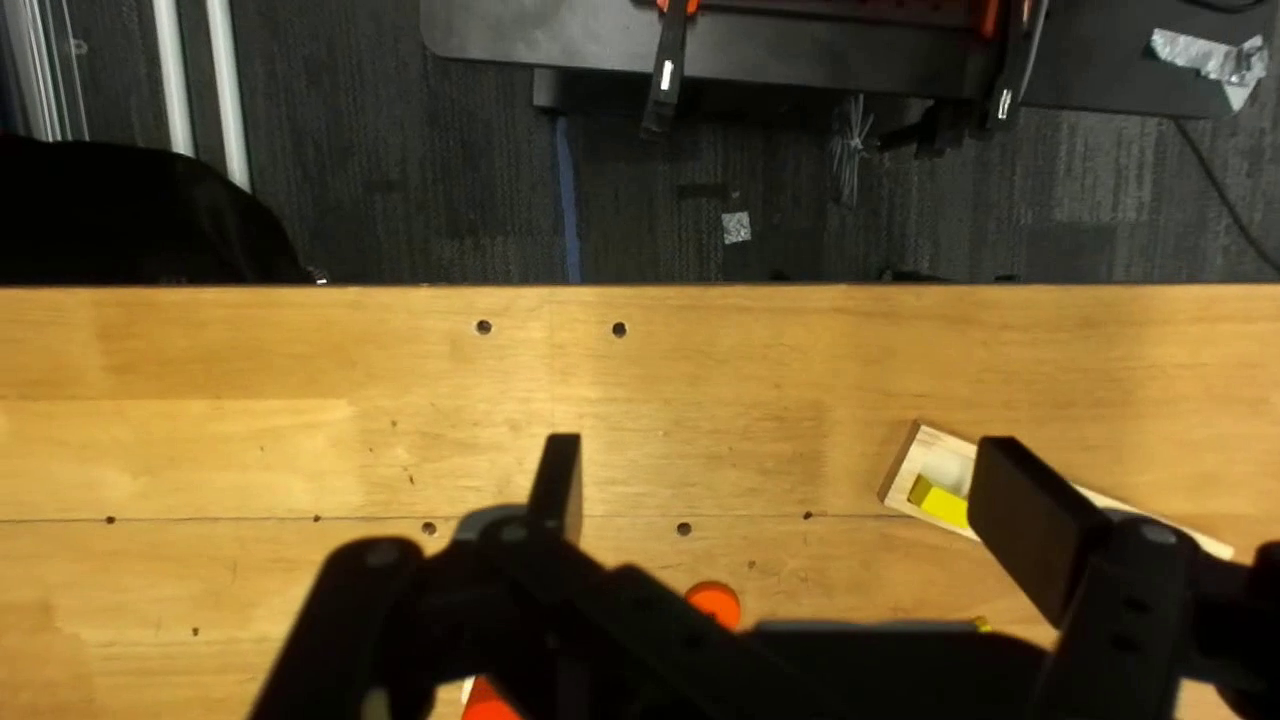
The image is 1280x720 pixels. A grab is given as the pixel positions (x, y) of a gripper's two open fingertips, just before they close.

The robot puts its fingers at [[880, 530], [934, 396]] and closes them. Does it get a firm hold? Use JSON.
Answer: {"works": true}

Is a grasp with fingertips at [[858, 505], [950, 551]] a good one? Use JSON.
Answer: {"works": false, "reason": "misses"}

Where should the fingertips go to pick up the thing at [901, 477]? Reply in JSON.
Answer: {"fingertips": [[879, 460], [961, 504]]}

